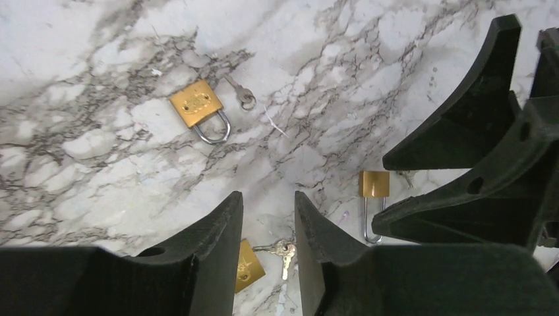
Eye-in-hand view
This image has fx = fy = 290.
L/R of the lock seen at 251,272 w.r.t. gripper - Left
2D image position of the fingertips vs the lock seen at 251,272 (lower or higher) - Higher
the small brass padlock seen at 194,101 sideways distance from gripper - Left 6.8 cm
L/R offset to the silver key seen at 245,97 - Left 2.6 cm
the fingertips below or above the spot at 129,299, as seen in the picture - Above
